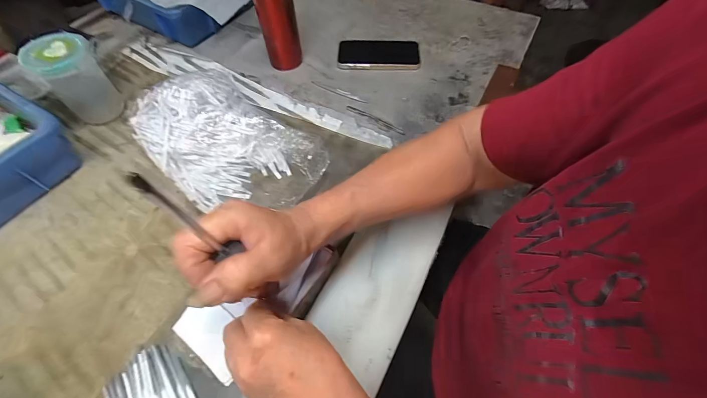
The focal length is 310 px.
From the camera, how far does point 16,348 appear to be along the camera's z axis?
31.9 cm

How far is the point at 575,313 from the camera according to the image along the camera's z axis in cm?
19.4

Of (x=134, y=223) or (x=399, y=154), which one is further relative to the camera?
(x=134, y=223)

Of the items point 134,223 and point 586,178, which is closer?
point 586,178

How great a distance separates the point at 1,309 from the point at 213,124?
30.6 cm

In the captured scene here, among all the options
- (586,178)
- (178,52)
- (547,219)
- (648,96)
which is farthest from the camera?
(178,52)

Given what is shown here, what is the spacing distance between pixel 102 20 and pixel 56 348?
0.635m

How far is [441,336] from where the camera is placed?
0.408 meters

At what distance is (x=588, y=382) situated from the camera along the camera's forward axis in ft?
0.564

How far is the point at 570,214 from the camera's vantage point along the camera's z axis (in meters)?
0.211

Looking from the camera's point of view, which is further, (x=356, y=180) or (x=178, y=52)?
(x=178, y=52)

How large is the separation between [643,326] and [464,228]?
1.154 feet

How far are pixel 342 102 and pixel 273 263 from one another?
1.195 feet

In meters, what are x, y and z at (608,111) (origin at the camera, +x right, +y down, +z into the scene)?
(0.159, -0.055, 0.194)

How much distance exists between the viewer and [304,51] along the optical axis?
573 mm

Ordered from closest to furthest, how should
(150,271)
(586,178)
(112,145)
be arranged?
(586,178) → (150,271) → (112,145)

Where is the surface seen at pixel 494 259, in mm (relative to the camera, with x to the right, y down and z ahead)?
(127, 55, 280)

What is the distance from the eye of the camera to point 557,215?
0.220m

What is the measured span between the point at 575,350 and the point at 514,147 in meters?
0.150

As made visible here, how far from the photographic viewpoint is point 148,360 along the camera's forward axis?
0.304m

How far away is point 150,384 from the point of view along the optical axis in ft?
0.956

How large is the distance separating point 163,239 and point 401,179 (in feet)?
0.974

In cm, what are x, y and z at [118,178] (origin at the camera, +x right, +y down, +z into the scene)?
(-32.7, -2.9, 43.2)
